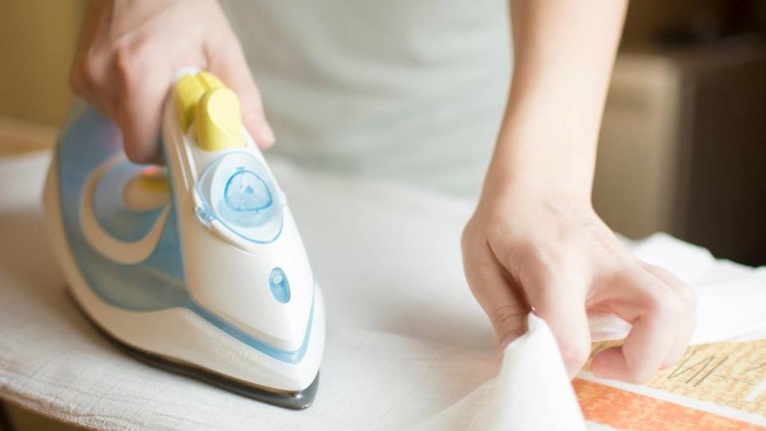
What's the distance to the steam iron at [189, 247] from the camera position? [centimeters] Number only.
81.8
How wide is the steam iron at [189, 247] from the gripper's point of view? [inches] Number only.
5.6
